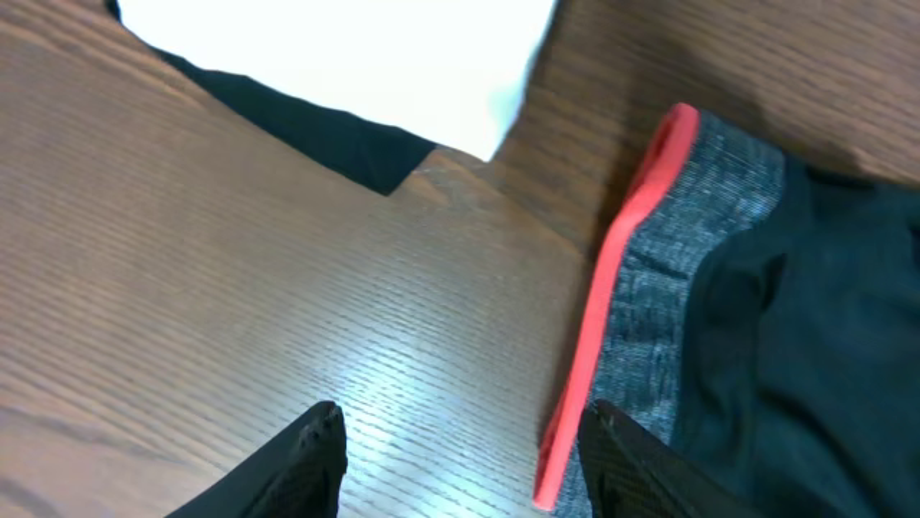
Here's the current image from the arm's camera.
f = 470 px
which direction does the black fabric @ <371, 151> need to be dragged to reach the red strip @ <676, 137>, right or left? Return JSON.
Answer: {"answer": "right"}
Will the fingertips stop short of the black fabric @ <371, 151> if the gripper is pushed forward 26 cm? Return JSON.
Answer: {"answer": false}
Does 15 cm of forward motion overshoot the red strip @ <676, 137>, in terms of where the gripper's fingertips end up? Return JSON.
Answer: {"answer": true}
